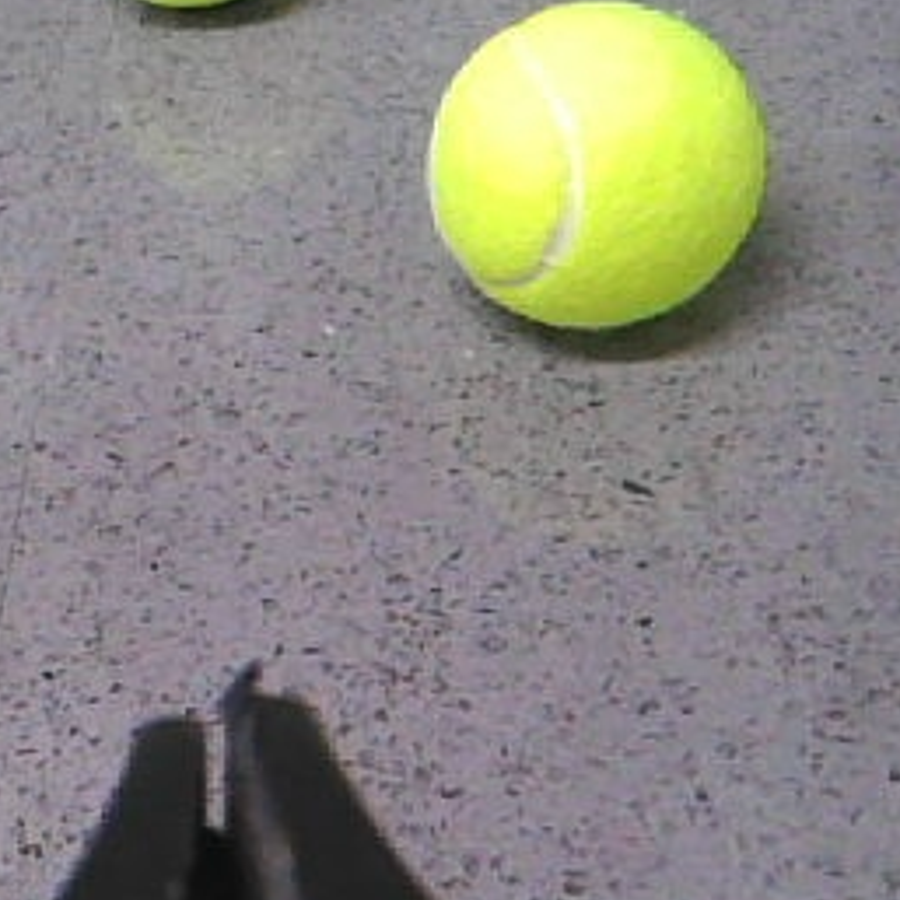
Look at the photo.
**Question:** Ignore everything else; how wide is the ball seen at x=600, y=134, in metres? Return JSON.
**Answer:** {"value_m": 0.066}

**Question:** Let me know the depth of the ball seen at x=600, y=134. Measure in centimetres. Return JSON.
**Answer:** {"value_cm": 33.0}

